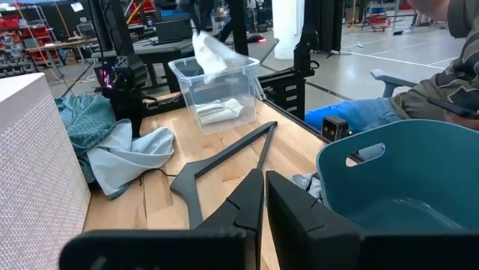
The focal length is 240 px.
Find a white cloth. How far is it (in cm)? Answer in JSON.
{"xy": [125, 156], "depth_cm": 44.8}
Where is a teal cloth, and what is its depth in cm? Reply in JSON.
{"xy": [85, 109], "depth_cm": 52.2}
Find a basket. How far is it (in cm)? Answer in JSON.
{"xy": [406, 192], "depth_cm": 35.2}
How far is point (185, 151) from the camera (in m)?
0.548
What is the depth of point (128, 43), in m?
0.645
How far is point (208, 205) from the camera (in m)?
0.396
